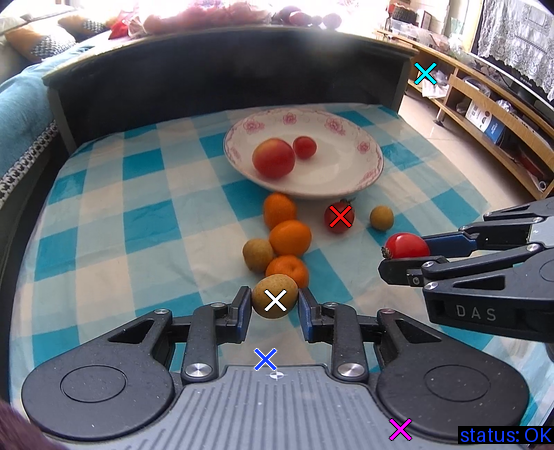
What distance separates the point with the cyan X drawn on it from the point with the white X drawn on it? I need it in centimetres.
Roughly 158.6 centimeters.
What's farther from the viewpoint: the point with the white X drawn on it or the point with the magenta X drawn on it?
The point with the white X drawn on it.
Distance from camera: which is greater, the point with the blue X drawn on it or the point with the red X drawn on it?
The point with the red X drawn on it is the more distant one.
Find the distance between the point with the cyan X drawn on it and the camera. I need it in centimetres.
It's 108.5 centimeters away.
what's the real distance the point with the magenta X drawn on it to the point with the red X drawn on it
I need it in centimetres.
Around 20.4 centimeters.
